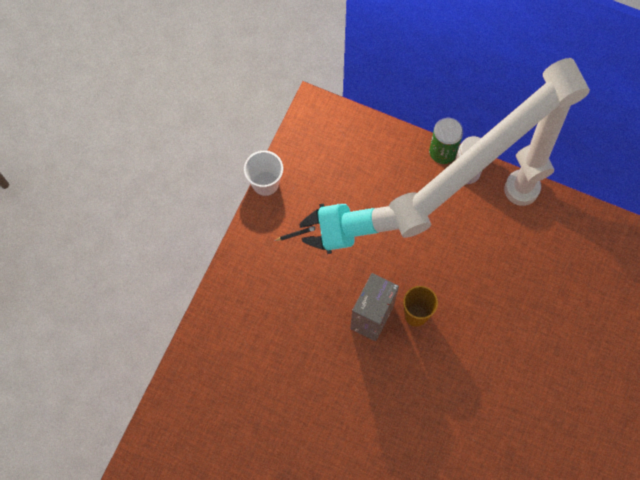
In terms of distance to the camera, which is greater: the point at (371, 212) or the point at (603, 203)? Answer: The point at (603, 203).
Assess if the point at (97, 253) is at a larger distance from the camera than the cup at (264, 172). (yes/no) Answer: Yes.
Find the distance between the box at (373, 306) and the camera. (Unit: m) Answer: Approximately 2.05 m.
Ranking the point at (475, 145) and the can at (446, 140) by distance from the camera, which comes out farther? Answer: The can at (446, 140).
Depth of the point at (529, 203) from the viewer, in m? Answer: Approximately 2.29 m.
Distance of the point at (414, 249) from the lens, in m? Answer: Approximately 2.26 m.
